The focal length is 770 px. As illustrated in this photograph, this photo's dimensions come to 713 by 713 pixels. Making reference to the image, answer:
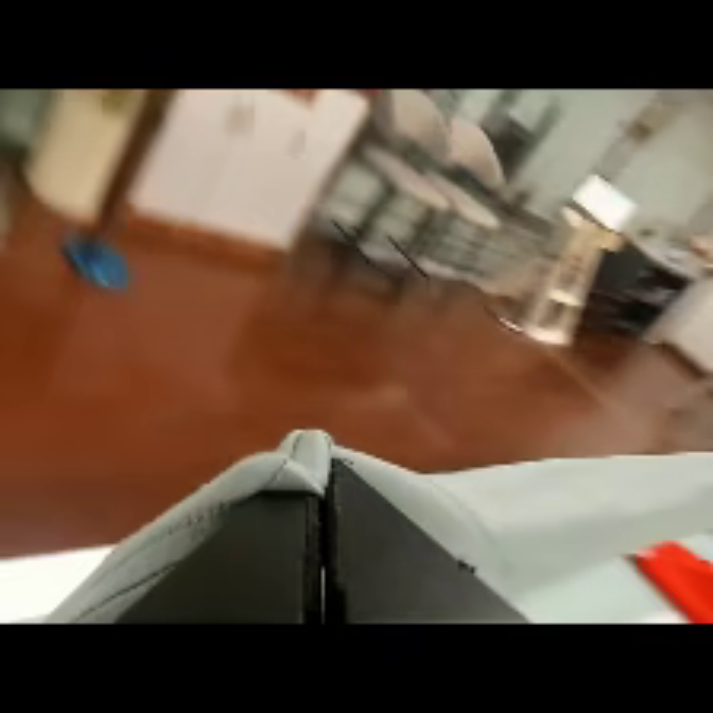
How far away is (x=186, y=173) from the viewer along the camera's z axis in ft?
8.895

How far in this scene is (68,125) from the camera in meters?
2.314

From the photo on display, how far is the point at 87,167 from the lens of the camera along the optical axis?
2.388 meters

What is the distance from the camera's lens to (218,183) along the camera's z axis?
2.833m

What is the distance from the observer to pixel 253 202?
3009mm
